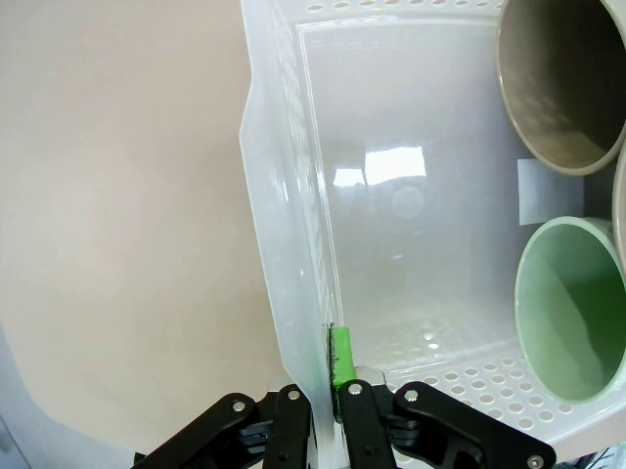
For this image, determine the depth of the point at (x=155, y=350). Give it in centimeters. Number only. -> 26.2
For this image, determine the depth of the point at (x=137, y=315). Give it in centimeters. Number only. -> 25.7
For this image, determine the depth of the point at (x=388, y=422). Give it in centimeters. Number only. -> 9.2
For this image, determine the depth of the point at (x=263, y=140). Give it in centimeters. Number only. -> 9.3
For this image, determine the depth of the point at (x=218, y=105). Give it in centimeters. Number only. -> 20.7
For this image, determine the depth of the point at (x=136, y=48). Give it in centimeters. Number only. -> 20.7
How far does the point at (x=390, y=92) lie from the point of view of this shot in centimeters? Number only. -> 18.9
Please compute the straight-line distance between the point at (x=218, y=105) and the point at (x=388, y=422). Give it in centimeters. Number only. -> 19.7
